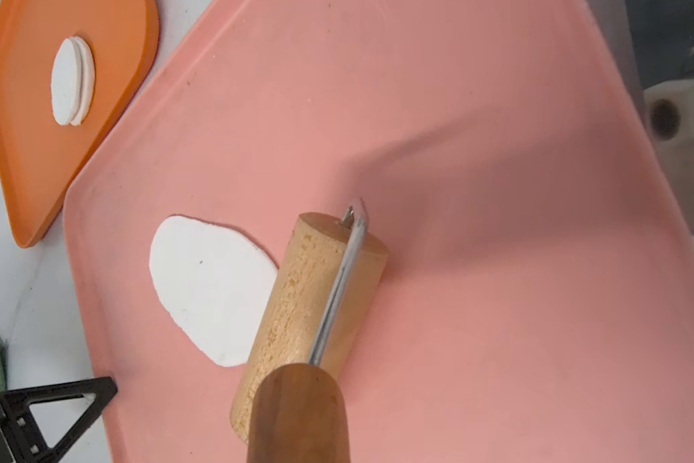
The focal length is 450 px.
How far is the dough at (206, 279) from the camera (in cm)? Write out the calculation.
Actual span ~ 7.5 cm
Opposite edges: (187, 336), (224, 227)
Apparent span = sqrt((224 - 187)**2 + (336 - 227)**2) = 115 px
Distance from the camera = focal length * actual span / apparent span = 450 * 7.5 / 115 = 29.3 cm
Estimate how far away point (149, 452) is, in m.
0.348
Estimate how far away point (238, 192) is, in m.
0.265
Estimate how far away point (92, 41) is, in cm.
37.3
